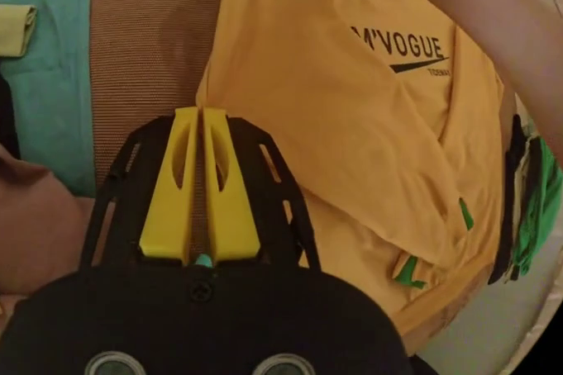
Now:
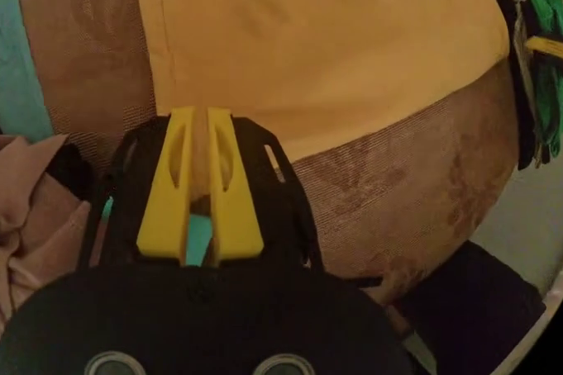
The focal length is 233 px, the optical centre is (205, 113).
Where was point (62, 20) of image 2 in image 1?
[141, 51]
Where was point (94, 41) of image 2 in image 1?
[177, 94]
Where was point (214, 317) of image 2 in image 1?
on the gripper
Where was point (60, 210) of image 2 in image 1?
hidden
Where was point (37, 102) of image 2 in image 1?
[81, 136]
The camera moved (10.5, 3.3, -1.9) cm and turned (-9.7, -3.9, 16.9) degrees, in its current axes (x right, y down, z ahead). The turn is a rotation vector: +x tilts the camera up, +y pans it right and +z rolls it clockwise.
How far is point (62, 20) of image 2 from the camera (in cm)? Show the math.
In image 1: (141, 51)
Lens distortion: too large to triangulate
Depth: about 24.4 cm
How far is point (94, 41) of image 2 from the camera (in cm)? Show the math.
In image 1: (177, 94)
Lens distortion: too large to triangulate
Depth: about 24.2 cm
